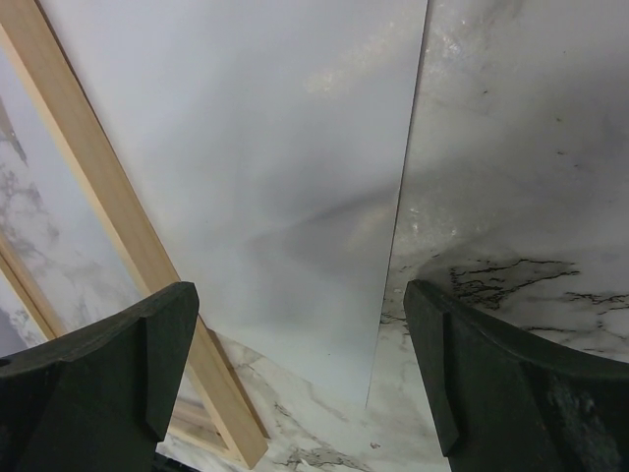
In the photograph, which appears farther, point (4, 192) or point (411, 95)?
point (4, 192)

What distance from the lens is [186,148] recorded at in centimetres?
18.8

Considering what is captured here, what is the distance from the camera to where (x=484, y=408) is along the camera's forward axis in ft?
0.273

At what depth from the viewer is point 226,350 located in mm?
261

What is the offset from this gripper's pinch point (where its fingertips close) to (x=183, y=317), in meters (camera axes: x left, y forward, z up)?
(0.040, -0.017, -0.008)

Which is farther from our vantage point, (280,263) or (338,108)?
(280,263)

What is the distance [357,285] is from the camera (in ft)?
0.552

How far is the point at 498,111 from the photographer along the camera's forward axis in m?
0.109

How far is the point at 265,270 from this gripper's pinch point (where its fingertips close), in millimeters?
53

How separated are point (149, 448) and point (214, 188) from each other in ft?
0.387

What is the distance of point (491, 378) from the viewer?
8.0cm

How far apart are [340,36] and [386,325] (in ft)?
0.379

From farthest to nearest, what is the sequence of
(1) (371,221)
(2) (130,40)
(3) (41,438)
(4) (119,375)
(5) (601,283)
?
(2) (130,40), (1) (371,221), (5) (601,283), (4) (119,375), (3) (41,438)

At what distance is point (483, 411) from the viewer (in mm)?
84

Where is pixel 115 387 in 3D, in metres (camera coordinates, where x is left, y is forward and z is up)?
(0.047, 0.089, -0.035)

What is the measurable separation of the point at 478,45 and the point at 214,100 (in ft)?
0.350

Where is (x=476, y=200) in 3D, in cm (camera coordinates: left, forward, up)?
(-5.1, 12.3, 1.2)

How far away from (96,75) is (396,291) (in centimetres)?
18.8

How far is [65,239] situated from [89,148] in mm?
160

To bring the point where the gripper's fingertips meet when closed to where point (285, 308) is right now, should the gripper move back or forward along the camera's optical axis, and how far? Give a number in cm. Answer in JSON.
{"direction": "forward", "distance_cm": 5.4}

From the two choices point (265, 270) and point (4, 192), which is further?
point (4, 192)

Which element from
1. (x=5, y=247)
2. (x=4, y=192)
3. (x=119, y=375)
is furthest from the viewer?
(x=5, y=247)

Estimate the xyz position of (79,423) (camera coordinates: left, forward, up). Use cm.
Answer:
(4.7, 7.5, -3.7)

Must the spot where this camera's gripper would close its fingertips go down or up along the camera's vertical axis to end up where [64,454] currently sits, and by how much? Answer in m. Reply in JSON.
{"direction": "down", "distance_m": 0.021}

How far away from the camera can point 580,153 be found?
0.336 ft

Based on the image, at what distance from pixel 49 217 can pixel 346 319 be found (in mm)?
290

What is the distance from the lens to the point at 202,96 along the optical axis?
168 mm
